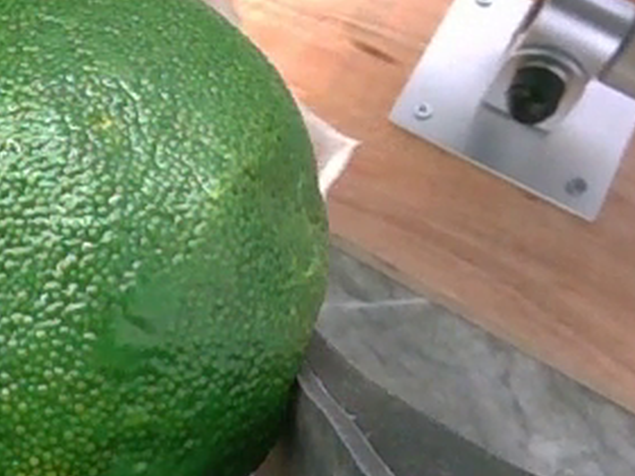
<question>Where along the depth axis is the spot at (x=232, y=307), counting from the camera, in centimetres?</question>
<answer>about 10.0cm</answer>
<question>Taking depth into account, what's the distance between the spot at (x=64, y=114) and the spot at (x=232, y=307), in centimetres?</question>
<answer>about 2.6cm</answer>
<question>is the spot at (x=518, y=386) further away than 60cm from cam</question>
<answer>no</answer>
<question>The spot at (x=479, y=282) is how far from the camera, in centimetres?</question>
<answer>about 44.7cm</answer>
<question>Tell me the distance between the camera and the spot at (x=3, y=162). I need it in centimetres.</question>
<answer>about 9.1cm</answer>
